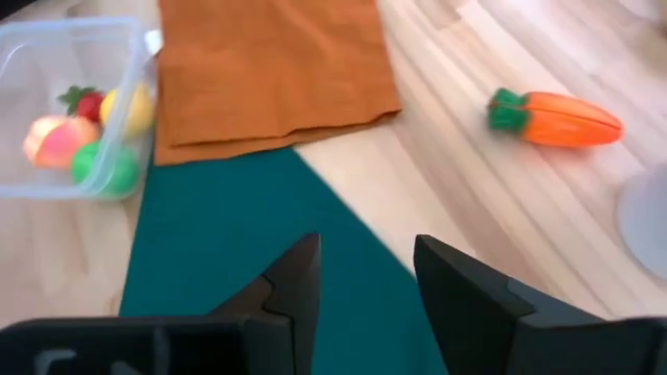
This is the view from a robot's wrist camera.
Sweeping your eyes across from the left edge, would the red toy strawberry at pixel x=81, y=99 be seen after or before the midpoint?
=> before
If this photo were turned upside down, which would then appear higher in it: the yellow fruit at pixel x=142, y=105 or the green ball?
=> the green ball
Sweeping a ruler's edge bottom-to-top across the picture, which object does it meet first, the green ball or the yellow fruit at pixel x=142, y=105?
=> the green ball
